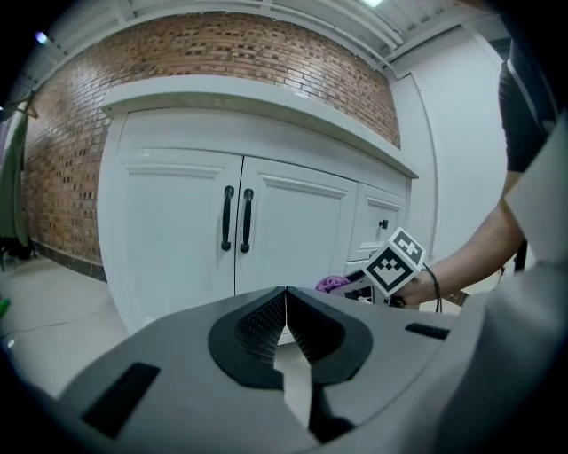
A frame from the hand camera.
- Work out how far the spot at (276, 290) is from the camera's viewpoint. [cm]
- 9.8 cm
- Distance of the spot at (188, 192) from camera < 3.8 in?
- no
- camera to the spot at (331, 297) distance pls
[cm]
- 8.6 cm
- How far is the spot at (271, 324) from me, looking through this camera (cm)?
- 8.4 cm
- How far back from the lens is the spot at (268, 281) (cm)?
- 28.8 cm
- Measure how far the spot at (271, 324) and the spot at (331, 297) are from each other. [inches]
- 1.9 in
